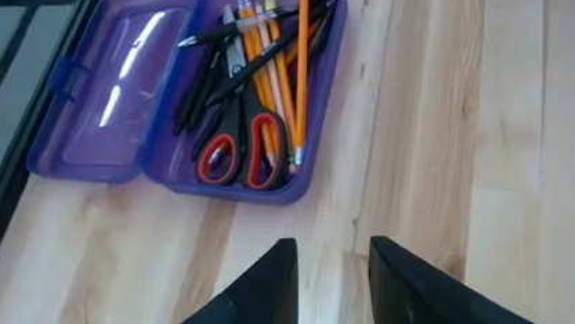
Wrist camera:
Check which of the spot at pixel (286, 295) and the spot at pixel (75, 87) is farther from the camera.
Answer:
the spot at pixel (75, 87)
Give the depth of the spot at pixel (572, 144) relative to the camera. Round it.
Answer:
31 cm
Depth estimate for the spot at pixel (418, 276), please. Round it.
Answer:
8 cm
